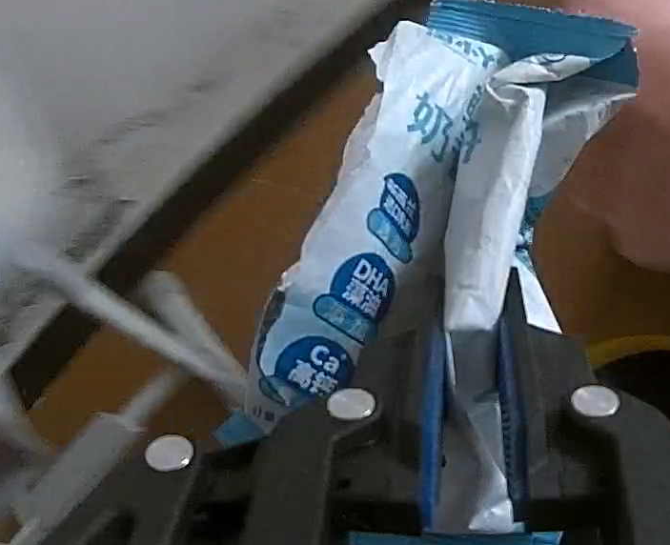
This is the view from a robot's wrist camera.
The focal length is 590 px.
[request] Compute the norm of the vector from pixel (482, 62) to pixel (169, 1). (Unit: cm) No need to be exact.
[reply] 83
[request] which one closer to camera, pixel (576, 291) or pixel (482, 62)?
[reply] pixel (482, 62)
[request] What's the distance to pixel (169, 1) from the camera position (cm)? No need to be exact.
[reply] 82
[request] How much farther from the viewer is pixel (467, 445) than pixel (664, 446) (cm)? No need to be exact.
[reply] 4
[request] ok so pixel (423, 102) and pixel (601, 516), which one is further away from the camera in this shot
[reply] pixel (423, 102)
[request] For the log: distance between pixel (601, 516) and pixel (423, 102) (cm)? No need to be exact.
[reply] 10
